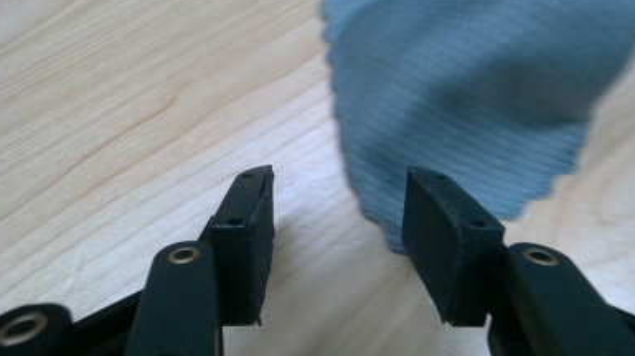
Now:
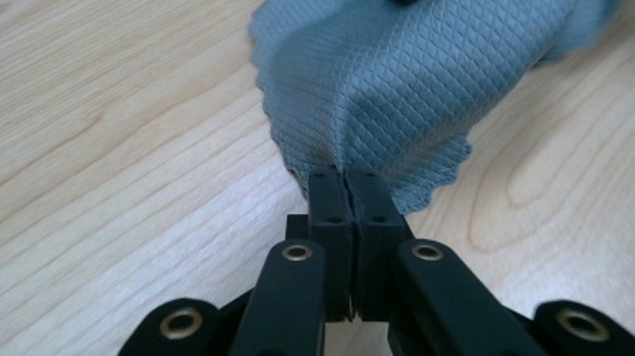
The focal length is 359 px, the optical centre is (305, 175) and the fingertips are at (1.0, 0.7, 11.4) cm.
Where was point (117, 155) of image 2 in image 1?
[191, 138]
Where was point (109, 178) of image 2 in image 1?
[183, 160]
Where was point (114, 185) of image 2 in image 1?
[188, 167]
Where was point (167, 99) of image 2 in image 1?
[240, 85]
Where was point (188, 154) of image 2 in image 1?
[260, 142]
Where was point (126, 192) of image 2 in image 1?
[199, 174]
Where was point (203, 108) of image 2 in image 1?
[276, 96]
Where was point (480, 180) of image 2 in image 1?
[569, 194]
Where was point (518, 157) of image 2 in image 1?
[612, 172]
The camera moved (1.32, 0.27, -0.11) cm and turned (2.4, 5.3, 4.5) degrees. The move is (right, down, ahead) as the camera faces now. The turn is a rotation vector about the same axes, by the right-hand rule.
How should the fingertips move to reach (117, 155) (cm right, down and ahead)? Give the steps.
Same point in image 1: (191, 138)
Lens distortion: small
Without the rotation = (191, 138) rotated by (-2.4, -5.3, -4.5) degrees = (152, 163)
Parallax in x = 152 - 117 = 35 px
Pixels from centre = 152 - 305 = -153 px
Depth = (focal length * move right - pixels from centre * move ahead) / parallax = (359 * 1.32 - (-153) * (-0.11)) / 35 = (473.88 - 16.83) / 35 = 457.05 / 35 = 13.1 cm
Right of the camera = (x - centre x) * depth / focal length = (117 - 305) * 13.1 / 359 = -6.9 cm
Down from the camera = (y - centre y) * depth / focal length = (155 - 175) * 13.1 / 359 = -0.7 cm
Offset = (right, down, depth) - fingertips = (-6.9, -0.7, 13.1) - (1.0, 0.7, 11.4) = (-7.9, -1.4, 1.7) cm
Would the fingertips close on that exact spot? no
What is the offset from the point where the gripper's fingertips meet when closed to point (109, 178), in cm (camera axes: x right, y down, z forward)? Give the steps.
Same point in image 1: (183, 160)
Lens distortion: small
Without the rotation = (183, 160) rotated by (-2.4, -5.3, -4.5) degrees = (144, 186)
Parallax in x = 144 - 109 = 35 px
Pixels from centre = 144 - 305 = -161 px
Depth = (focal length * move right - pixels from centre * move ahead) / parallax = (359 * 1.32 - (-161) * (-0.11)) / 35 = (473.88 - 17.71) / 35 = 456.17 / 35 = 13.0 cm
Right of the camera = (x - centre x) * depth / focal length = (109 - 305) * 13.0 / 359 = -7.1 cm
Down from the camera = (y - centre y) * depth / focal length = (178 - 175) * 13.0 / 359 = 0.1 cm
Offset = (right, down, depth) - fingertips = (-7.1, 0.1, 13.0) - (1.0, 0.7, 11.4) = (-8.1, -0.6, 1.6) cm
Would the fingertips close on that exact spot? no
